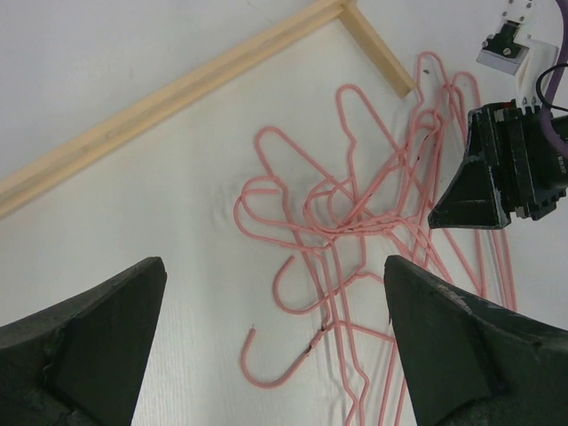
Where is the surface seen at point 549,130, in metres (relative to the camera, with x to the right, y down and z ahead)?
(0.198, -0.061, 0.287)

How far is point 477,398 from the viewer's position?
0.261 feet

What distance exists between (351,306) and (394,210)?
0.121 meters

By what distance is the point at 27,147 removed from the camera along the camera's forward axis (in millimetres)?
384

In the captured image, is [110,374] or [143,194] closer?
[110,374]

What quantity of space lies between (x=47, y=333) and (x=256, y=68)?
16.62 inches

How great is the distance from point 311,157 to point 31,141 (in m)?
0.295

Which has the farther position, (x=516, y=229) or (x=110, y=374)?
(x=516, y=229)

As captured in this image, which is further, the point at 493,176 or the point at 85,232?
the point at 85,232

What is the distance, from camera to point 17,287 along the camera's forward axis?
1.179 feet

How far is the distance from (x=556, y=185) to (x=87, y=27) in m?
0.485

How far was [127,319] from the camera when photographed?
109 mm

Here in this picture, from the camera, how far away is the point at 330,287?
0.416m

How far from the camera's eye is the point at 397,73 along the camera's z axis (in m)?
0.463

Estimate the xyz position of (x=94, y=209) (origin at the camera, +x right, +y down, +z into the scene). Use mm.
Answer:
(-193, -3, 386)

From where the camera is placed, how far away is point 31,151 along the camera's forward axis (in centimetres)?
38.5

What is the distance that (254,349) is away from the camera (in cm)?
39.0
